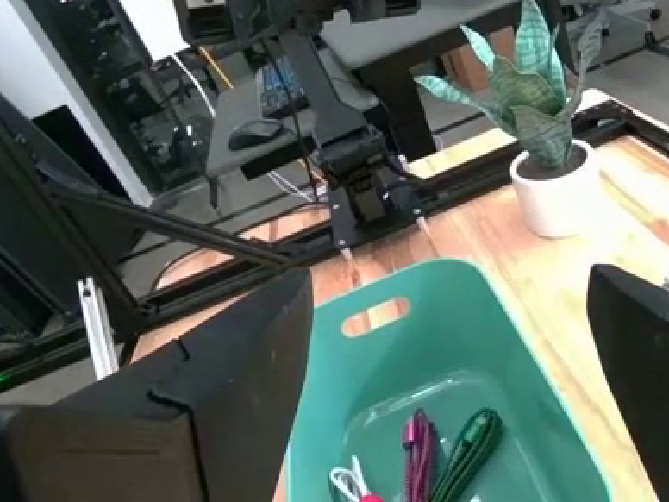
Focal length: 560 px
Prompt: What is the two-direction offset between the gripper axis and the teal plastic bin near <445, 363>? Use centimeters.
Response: Right by 2.6 cm, down by 25.9 cm.

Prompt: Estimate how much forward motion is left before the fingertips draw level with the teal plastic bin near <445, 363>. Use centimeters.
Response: Approximately 31.3 cm.

